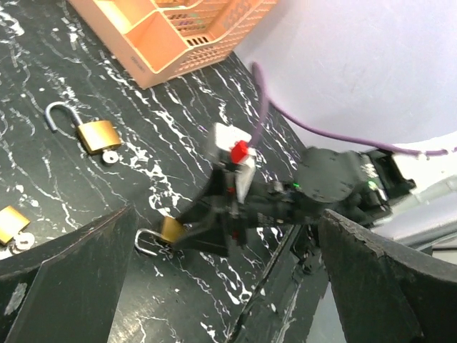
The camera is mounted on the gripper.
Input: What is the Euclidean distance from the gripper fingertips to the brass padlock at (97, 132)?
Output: 32.0cm
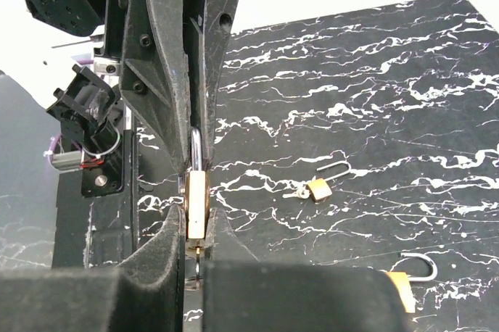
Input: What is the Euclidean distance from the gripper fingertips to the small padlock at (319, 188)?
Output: 34.8cm
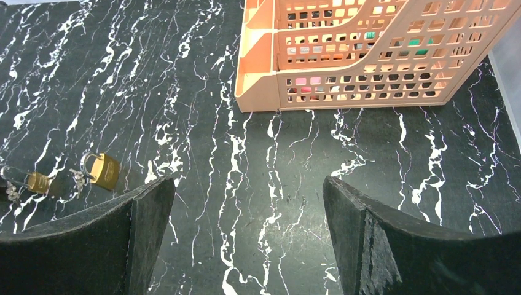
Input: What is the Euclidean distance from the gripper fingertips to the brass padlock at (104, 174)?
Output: 34.1cm
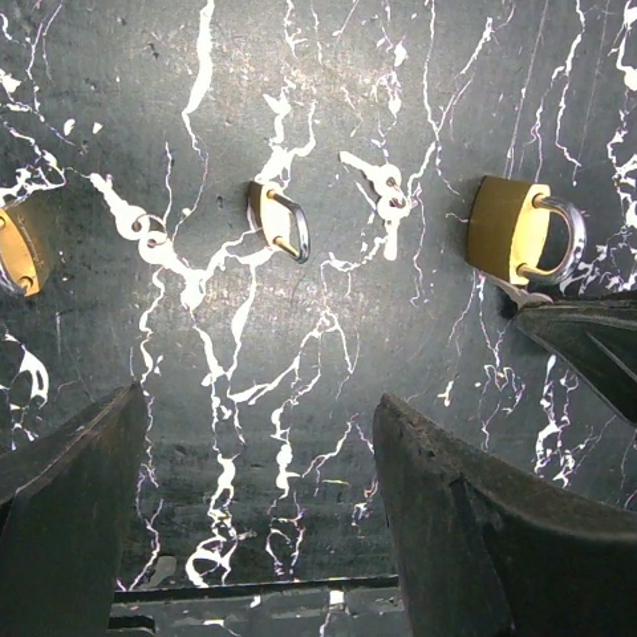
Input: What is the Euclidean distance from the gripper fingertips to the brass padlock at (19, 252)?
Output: 13.4cm
